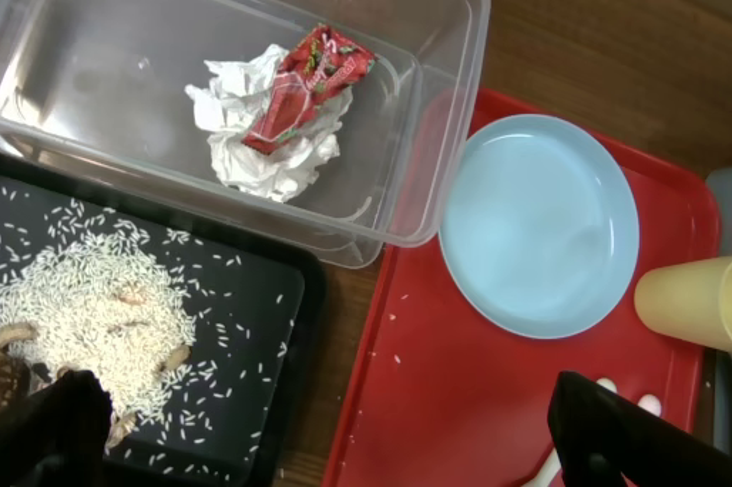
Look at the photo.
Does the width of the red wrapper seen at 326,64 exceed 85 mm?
no

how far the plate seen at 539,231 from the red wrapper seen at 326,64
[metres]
About 0.225 m.

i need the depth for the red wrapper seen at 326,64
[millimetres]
Estimated at 352 mm.

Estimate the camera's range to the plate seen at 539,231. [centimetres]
39.4 cm.

